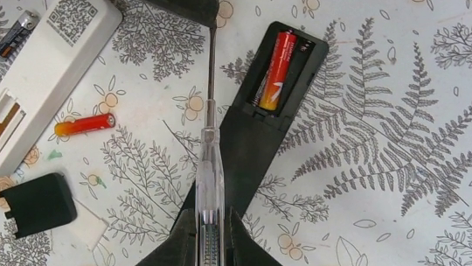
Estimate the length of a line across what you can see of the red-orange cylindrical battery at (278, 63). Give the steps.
Real size ≈ 4.5 cm
Edge pixels: (266, 110), (288, 31)
Apparent size = √((288 − 266)² + (110 − 31)²) = 82 px
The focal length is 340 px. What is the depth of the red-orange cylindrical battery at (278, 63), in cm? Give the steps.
Depth = focal length × real size ÷ apparent size = 340 × 4.5 ÷ 82 = 18.7 cm
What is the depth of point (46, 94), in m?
0.224
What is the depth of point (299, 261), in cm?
22.0
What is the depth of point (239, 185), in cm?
21.0
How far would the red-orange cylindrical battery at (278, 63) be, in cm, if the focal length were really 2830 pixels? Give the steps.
Depth = focal length × real size ÷ apparent size = 2830 × 4.5 ÷ 82 = 155.3 cm
